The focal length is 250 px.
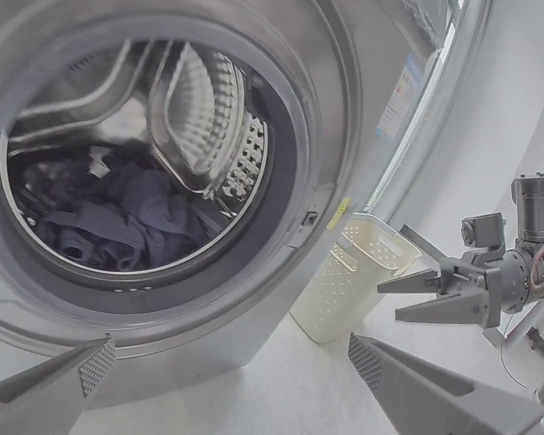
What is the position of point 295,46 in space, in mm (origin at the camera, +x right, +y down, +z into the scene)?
(24, -138, 182)

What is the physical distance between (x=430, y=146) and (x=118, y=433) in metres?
2.354

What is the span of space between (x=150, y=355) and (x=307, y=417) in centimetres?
46.3

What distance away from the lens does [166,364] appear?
0.350 meters

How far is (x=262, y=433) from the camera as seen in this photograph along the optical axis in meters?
0.461

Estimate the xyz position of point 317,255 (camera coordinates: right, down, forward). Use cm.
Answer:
(7.4, 6.0, 40.6)

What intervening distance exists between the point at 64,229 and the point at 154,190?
0.466ft

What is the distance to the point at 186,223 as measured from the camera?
37.8 cm

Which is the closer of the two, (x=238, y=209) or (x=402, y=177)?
(x=238, y=209)

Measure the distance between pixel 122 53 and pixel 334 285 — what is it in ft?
2.366

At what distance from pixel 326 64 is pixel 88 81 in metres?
0.361

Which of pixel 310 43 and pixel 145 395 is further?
pixel 145 395

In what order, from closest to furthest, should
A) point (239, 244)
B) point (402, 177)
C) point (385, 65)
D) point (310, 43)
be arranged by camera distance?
1. point (310, 43)
2. point (385, 65)
3. point (239, 244)
4. point (402, 177)

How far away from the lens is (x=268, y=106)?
21.7 cm

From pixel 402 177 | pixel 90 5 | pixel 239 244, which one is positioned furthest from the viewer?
pixel 402 177

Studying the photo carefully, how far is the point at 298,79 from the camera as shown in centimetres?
20.2

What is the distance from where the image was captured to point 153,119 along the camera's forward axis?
401 mm

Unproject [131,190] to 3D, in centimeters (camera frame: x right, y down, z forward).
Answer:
(-20.7, -4.0, 33.6)

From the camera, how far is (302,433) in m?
0.494

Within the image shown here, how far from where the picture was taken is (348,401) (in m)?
0.620

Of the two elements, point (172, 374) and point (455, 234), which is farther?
point (455, 234)

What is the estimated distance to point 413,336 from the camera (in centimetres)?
103.7

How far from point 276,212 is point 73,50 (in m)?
0.252
